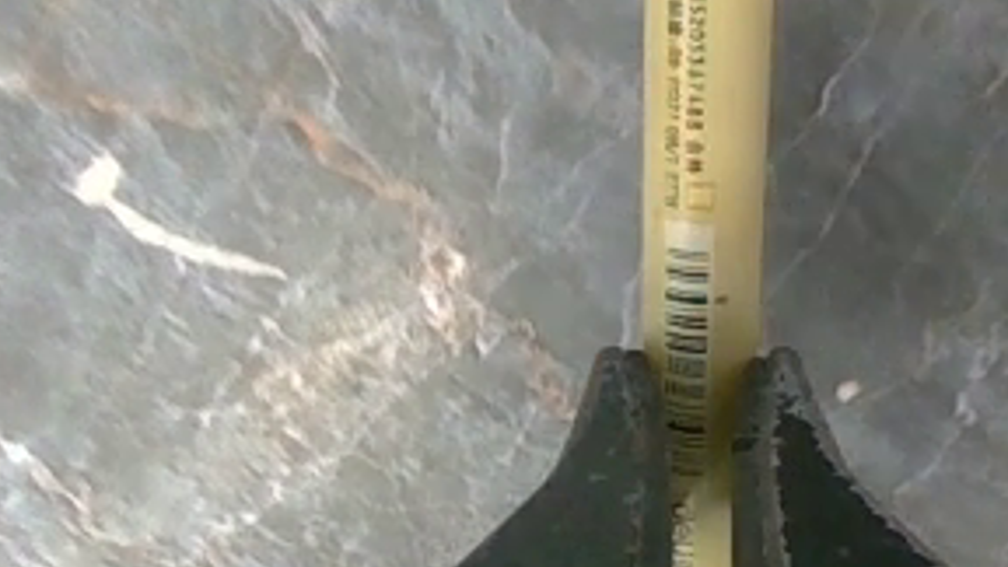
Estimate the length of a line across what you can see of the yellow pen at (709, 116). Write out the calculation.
Physical size: about 1.0 cm
Endpoints: (647, 116), (766, 117)
Size in pixels = sqrt((766 - 647)^2 + (117 - 116)^2) = 119 px
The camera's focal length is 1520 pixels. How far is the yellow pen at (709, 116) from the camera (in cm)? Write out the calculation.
Depth = focal length * physical size / size in pixels = 1520 * 1.0 / 119 = 12.8 cm
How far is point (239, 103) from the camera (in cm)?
16.4
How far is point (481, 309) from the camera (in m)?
0.173
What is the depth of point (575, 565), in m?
0.091
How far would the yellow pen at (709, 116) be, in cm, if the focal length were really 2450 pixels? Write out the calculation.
Depth = focal length * physical size / size in pixels = 2450 * 1.0 / 119 = 20.6 cm
